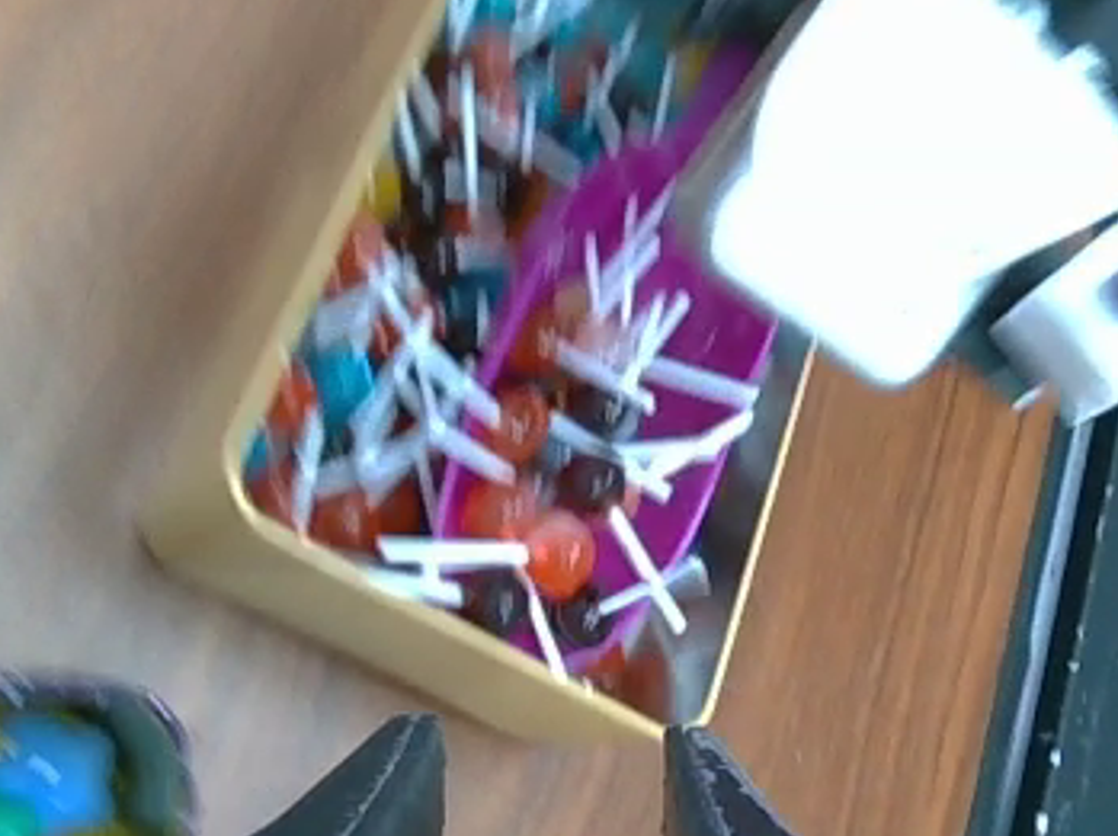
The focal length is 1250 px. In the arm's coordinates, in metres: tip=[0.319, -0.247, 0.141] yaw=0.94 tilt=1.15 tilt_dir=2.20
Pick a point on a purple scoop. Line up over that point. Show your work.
Purple scoop: pixel (722, 337)
Going straight down, the gripper lands at: (217, 771)
Offset right in the picture ≈ 0.102 m
Offset up in the picture ≈ 0.103 m
Picture right, in the arm's axes = (cos(yaw), sin(yaw)) = (cos(0.94), sin(0.94)) = (0.590, 0.808)
Picture up, in the arm's axes = (-sin(yaw), cos(yaw)) = (-0.808, 0.590)
Move = offset right * picture right + offset up * picture up = 0.102 * (0.590, 0.808) + 0.103 * (-0.808, 0.590) = (-0.023, 0.143) m
Goal = tip + move = (0.319, -0.247) + (-0.023, 0.143) = (0.296, -0.104) m
Distance to move = sqrt((-0.023)^2 + 0.143^2) = 0.145 m
Lined up before the move (within 0.02 m)? 0.145 >= 0.02, so no
